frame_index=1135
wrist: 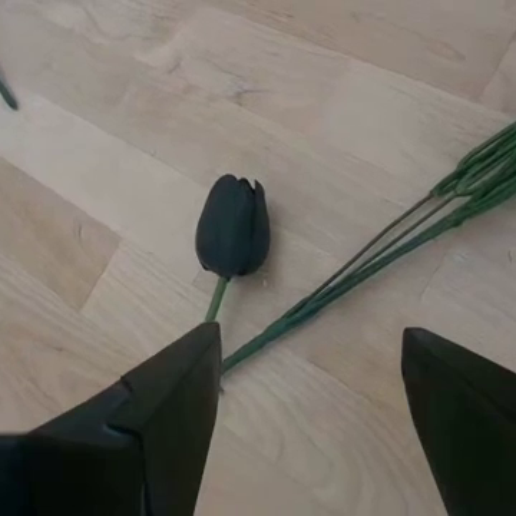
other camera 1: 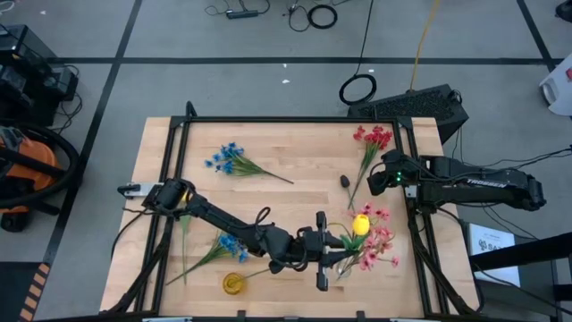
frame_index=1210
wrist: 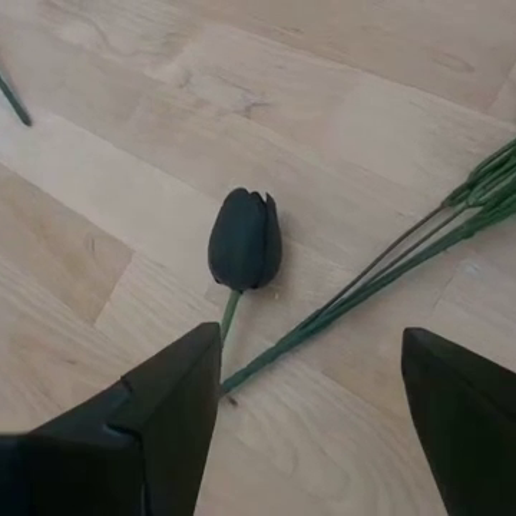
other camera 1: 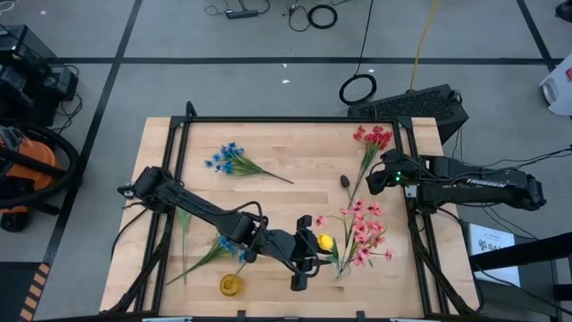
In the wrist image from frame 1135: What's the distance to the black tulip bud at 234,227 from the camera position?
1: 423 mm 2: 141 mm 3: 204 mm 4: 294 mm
3
